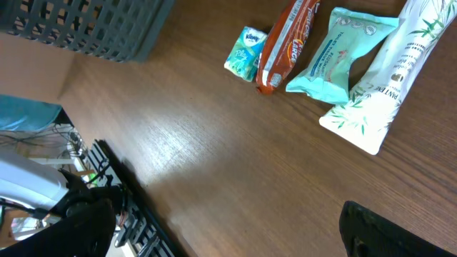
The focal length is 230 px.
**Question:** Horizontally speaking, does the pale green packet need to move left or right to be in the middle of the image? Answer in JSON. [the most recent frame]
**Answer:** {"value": "left"}

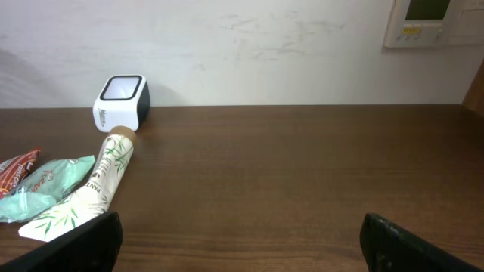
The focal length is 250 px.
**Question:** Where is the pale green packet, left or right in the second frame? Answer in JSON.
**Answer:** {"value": "left"}

